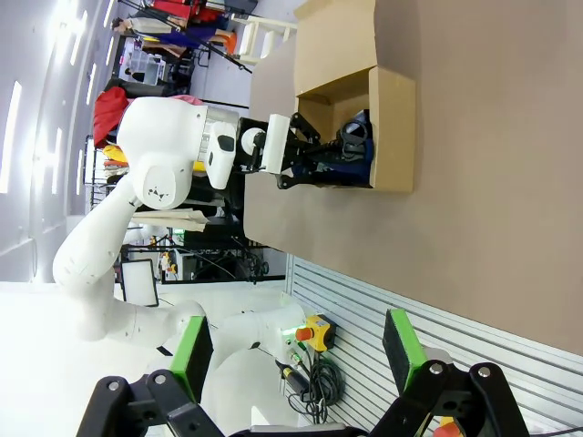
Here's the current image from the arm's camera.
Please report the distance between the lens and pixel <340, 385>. Estimated at 85.0 centimeters.
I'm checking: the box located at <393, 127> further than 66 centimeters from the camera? No
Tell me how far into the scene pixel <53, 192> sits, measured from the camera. Maybe 421.2 centimeters.
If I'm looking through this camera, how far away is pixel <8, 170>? About 236.7 centimeters.
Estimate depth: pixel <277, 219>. It's about 89.3 centimeters away.
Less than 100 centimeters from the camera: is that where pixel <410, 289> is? Yes
